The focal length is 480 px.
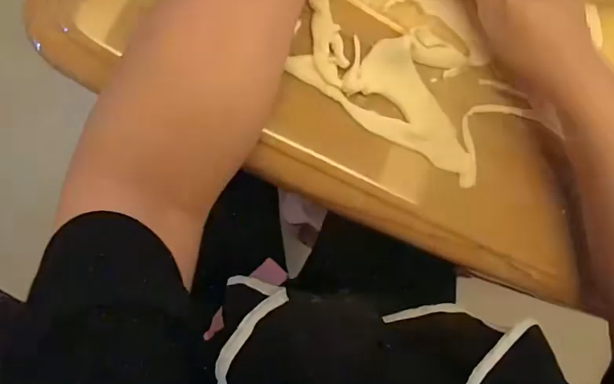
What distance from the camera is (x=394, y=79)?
0.956ft

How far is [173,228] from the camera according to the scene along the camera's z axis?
23.0 cm

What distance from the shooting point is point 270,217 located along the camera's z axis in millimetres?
629

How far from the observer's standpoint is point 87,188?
0.22 meters

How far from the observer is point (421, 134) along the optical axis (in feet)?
1.00
